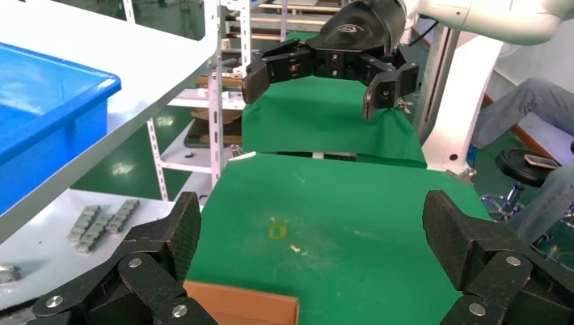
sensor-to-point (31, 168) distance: 286 mm
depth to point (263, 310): 490 mm
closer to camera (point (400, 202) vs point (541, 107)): Point (400, 202)
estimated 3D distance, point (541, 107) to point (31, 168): 2076 mm
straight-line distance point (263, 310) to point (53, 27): 590 mm
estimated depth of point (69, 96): 380 mm
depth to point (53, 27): 612 mm
